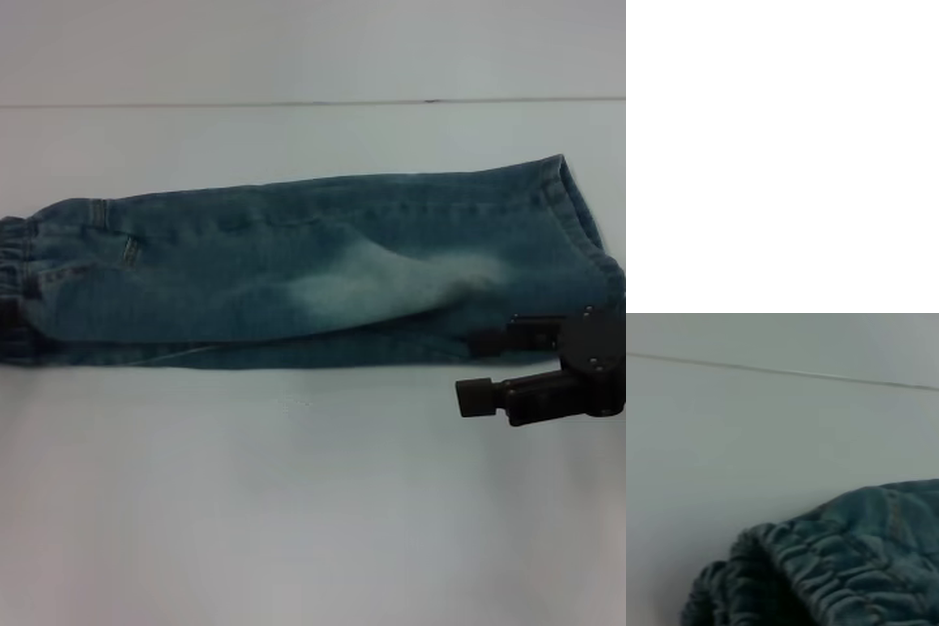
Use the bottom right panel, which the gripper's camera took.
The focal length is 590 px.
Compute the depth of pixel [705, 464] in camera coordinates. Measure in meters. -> 0.314 m
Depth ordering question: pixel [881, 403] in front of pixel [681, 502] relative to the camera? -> No
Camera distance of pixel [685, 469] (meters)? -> 0.304 m
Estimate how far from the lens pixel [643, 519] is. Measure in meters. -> 0.267 m
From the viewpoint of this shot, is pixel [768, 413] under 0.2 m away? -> No
